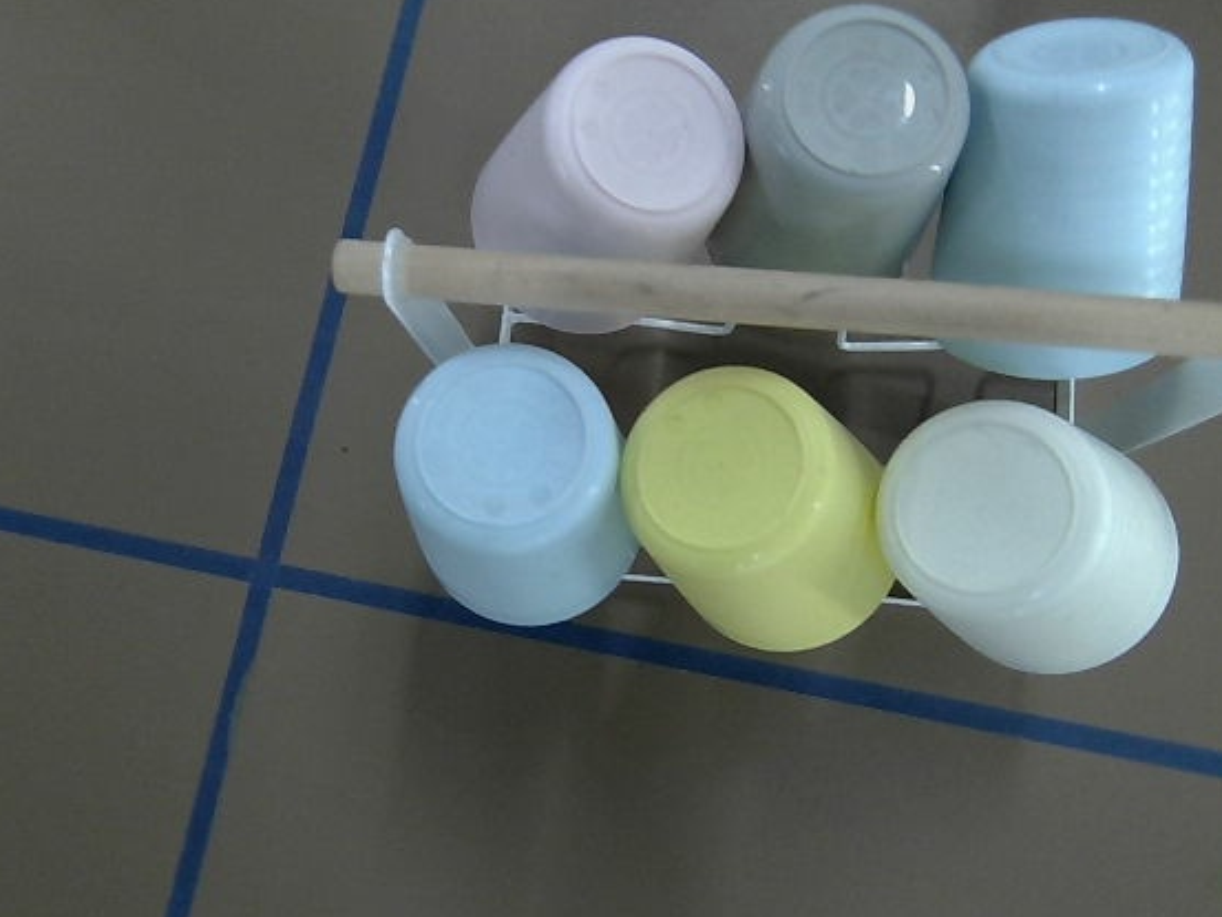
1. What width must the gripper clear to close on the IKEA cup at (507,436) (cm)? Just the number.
5.4
